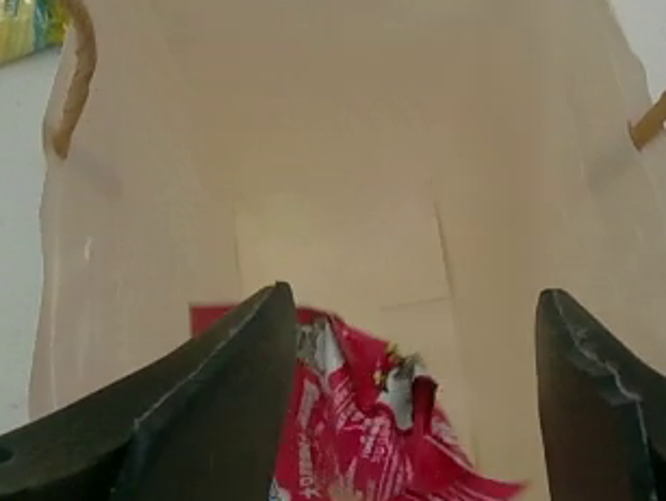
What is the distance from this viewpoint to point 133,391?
0.330ft

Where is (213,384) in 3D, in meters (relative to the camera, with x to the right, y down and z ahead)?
(-0.013, 0.016, 0.102)

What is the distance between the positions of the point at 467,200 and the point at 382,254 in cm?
5.4

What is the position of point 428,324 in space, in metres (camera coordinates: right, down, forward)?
(0.051, 0.038, 0.444)

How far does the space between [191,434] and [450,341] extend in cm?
35.8

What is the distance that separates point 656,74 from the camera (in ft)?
1.59

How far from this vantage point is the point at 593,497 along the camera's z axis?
3.48 inches

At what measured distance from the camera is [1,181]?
0.47 meters

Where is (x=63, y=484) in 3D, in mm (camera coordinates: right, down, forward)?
(-20, 17, 67)

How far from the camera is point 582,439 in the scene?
9.6cm

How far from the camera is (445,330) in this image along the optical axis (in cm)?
44.3

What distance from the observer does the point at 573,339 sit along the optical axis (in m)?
0.11

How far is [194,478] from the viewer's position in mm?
94

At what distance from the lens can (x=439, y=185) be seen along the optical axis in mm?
460
